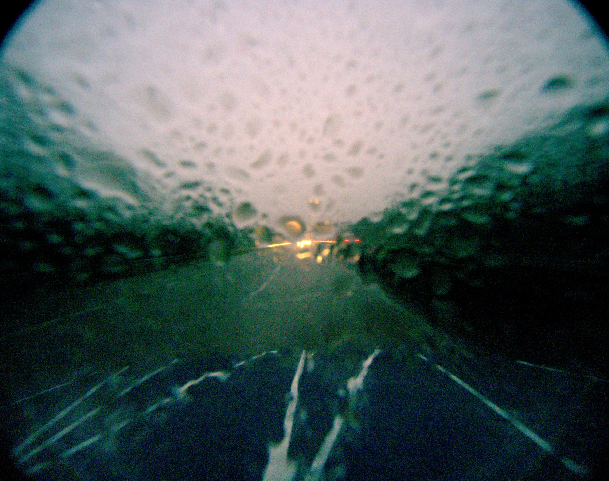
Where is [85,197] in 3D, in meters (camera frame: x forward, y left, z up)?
(37.86, 39.05, 8.04)

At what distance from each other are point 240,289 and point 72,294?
630 cm

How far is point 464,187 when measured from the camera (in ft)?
140

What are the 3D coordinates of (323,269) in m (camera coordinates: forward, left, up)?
(10.47, -0.87, -1.29)

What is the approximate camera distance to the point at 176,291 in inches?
302

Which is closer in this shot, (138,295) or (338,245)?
(138,295)

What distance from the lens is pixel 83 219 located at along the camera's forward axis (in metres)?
37.7

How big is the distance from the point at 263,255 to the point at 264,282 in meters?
17.6

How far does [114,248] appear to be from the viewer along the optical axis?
27655 millimetres

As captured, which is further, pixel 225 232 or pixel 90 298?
pixel 225 232

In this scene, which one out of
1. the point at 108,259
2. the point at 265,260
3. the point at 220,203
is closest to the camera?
the point at 265,260

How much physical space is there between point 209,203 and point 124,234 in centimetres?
1893

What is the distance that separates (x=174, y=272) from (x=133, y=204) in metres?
39.2

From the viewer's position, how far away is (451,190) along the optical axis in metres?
46.6

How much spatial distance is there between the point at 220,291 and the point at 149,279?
18.5ft

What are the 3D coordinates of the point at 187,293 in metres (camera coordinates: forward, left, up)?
(7.30, 4.03, -1.74)

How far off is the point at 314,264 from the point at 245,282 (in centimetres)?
296

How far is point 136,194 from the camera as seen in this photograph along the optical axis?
118ft

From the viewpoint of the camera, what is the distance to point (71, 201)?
24805 millimetres

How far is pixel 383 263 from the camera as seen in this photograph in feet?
39.2

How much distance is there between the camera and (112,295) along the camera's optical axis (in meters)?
7.53

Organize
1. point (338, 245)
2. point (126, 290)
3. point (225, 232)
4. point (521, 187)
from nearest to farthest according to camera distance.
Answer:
point (126, 290) < point (338, 245) < point (521, 187) < point (225, 232)
